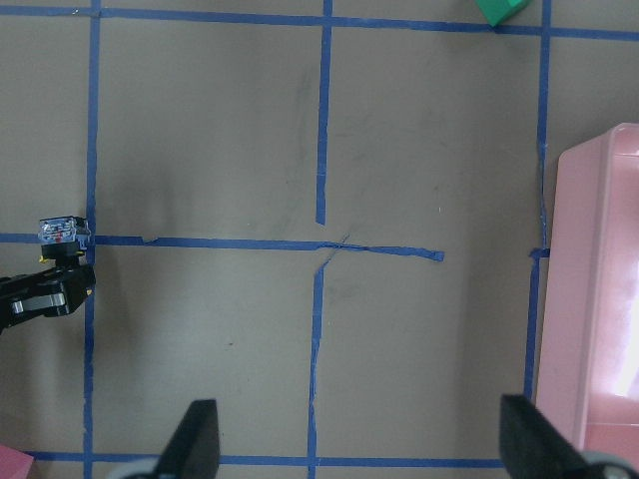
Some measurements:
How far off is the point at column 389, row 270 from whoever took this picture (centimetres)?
Depth: 50.2 centimetres.
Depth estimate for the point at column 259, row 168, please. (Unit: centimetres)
I'd estimate 49.2 centimetres.
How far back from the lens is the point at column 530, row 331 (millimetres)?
The camera is 511 millimetres from the point at column 530, row 331.
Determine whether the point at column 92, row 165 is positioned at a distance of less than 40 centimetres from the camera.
No.
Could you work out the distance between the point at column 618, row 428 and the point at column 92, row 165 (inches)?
About 25.4 inches.
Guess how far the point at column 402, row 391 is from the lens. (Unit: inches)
It's 20.1 inches away.
